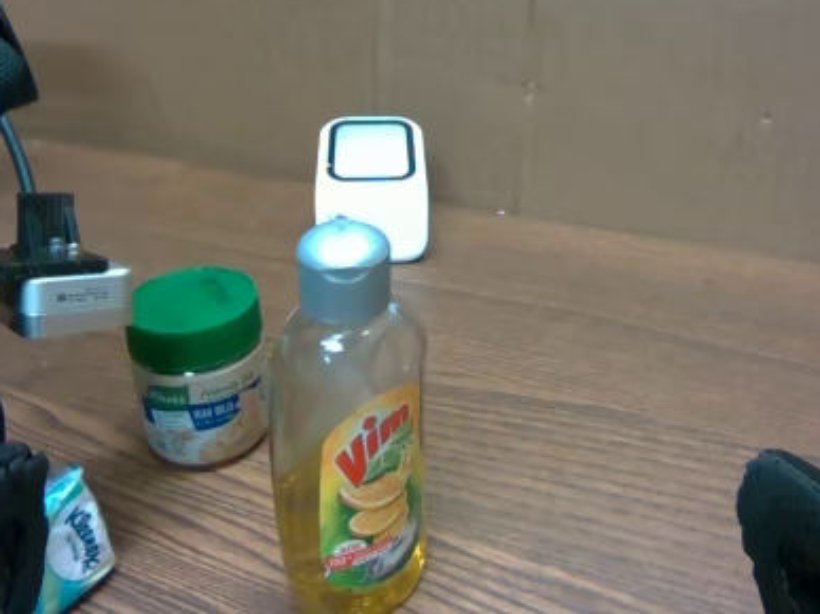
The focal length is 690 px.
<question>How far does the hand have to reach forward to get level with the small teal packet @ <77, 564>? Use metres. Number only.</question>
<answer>0.122</answer>
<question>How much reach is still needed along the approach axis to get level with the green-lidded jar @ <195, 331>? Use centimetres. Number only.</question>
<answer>19.7</answer>
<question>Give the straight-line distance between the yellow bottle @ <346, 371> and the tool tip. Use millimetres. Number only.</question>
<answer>135</answer>
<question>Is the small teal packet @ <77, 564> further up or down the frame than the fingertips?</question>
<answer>Down</answer>
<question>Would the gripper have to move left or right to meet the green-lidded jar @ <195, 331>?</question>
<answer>left</answer>
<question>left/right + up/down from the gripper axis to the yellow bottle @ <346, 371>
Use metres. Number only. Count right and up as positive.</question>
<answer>-0.023, -0.066</answer>
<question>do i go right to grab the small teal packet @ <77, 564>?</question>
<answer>No</answer>
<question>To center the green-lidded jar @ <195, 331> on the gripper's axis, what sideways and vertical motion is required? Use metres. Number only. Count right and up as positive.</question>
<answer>-0.102, -0.104</answer>
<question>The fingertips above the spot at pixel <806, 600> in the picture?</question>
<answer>Yes</answer>
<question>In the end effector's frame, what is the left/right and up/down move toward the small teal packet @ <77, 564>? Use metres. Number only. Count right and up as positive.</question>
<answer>-0.137, -0.167</answer>
